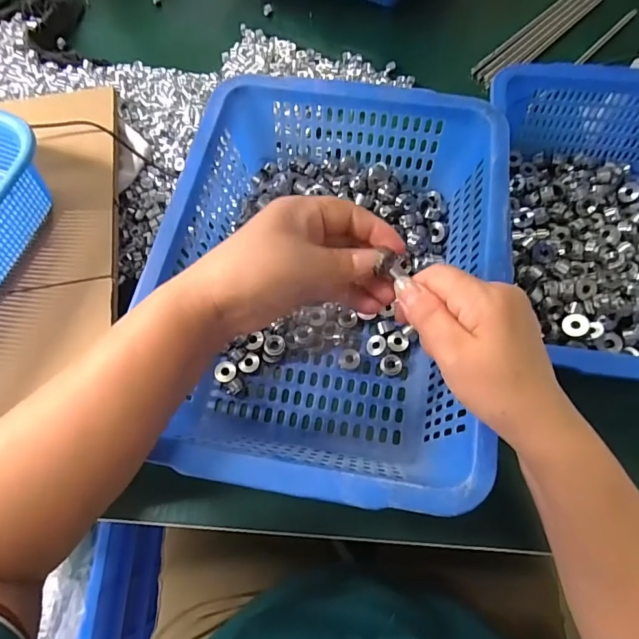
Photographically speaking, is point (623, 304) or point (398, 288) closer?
point (398, 288)

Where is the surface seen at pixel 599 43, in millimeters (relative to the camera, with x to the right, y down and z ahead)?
(366, -361, 576)

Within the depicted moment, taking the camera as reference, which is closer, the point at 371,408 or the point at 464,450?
the point at 464,450

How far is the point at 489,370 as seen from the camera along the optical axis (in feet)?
0.797

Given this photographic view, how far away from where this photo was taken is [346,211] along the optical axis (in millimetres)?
286

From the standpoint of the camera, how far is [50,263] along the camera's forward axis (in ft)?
1.328

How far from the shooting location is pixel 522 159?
1.611 feet

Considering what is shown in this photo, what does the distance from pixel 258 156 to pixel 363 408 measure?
280 millimetres

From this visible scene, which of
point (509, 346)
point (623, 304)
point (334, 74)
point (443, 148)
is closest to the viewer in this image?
point (509, 346)

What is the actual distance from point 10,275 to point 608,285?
1.755ft

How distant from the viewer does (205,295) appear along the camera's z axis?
25.8 centimetres

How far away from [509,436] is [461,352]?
0.058 m

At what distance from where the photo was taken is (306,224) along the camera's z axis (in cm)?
27.8

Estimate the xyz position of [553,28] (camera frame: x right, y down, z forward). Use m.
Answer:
(0.309, -0.384, 0.583)

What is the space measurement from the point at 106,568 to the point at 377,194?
0.674 meters

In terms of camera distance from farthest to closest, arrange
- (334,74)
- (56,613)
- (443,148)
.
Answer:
1. (56,613)
2. (334,74)
3. (443,148)

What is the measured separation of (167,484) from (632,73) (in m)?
0.588

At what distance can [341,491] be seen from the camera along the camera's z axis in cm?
27.8

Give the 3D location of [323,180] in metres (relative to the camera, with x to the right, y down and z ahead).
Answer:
(0.004, -0.143, 0.452)

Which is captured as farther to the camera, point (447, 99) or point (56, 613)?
point (56, 613)

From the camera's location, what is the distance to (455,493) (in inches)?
10.77

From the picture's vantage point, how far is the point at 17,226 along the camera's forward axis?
1.263 feet

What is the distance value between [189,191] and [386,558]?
46.3cm
